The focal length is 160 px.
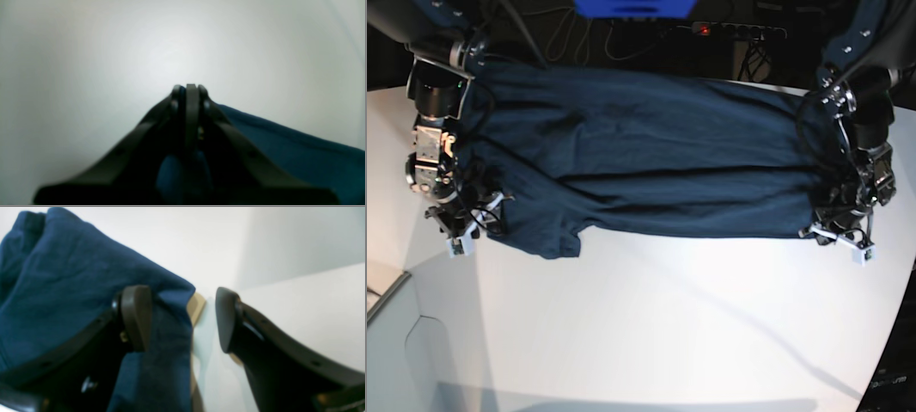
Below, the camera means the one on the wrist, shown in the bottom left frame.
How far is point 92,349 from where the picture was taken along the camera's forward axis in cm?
6.6

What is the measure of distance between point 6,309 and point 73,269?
0.166 ft

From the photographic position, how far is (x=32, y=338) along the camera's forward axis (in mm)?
104

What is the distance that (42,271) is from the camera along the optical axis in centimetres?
10.5

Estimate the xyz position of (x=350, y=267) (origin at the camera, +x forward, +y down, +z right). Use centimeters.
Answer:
(12.6, -3.5, 13.8)

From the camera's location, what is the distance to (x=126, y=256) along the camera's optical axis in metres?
0.108

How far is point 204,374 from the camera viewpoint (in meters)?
0.111

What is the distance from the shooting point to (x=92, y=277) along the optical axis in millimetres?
109

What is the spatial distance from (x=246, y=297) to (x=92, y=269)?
0.374 ft

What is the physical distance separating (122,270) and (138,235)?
0.040m

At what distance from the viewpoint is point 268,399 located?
69mm

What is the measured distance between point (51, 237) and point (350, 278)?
228mm

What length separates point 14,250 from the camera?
0.109 m

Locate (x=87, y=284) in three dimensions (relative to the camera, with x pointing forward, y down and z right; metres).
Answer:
(0.109, -0.017, -0.067)

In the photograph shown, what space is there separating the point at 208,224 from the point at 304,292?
95 millimetres

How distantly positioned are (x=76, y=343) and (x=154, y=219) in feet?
0.377

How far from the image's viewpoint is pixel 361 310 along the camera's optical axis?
12.1 centimetres

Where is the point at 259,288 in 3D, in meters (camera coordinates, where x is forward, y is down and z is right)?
(0.122, -0.017, 0.060)
